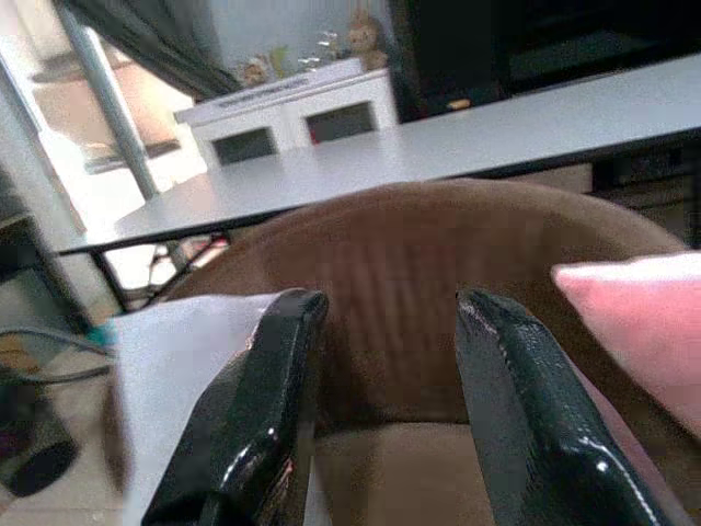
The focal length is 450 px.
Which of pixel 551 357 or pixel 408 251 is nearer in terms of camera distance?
pixel 551 357

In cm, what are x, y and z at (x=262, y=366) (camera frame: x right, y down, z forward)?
(-1.4, 1.5, 6.7)

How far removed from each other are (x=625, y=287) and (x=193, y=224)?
2.604ft

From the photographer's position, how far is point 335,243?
72.7cm

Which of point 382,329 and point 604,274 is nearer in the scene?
point 604,274

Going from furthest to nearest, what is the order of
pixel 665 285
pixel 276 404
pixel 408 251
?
1. pixel 408 251
2. pixel 665 285
3. pixel 276 404

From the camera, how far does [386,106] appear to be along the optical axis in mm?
1372

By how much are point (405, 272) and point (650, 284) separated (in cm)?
39.1

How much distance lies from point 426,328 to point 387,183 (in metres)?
0.261

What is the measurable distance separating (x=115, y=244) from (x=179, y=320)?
520 millimetres

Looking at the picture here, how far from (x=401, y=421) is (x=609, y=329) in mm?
458

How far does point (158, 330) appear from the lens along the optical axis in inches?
22.19

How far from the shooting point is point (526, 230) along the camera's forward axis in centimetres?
62.4

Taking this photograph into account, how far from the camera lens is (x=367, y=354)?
71.2 centimetres

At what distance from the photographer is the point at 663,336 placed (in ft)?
1.033

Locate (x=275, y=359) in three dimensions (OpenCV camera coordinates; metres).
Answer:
(-0.012, 0.015, 0.068)

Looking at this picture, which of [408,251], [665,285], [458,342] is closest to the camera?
[458,342]

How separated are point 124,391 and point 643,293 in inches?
22.30

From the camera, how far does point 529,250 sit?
61.6 cm

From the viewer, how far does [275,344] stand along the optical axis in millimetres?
70

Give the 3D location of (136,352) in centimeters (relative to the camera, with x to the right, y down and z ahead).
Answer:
(-27.5, 11.2, 56.0)

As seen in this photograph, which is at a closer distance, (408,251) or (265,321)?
(265,321)

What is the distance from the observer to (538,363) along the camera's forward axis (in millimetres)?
66
